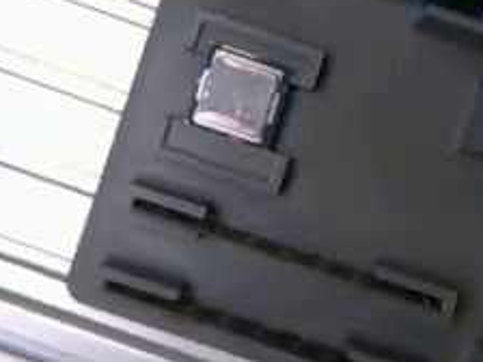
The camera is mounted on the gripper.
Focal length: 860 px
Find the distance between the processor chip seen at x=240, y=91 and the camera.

14.0 inches

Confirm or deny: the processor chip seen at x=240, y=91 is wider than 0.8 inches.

Yep

